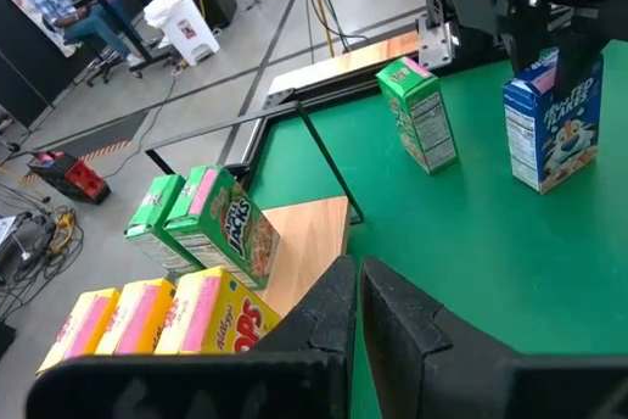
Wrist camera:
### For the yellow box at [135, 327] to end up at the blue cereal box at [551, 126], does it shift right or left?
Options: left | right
right

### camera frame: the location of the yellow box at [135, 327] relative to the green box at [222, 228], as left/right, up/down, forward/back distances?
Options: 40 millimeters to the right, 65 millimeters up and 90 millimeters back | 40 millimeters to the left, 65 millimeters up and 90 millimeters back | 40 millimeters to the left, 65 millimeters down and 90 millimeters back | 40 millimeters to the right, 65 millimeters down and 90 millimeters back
40 millimeters to the left, 65 millimeters down and 90 millimeters back

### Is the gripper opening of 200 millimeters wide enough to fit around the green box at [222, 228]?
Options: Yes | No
Yes

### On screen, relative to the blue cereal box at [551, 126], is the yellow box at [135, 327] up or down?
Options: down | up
down

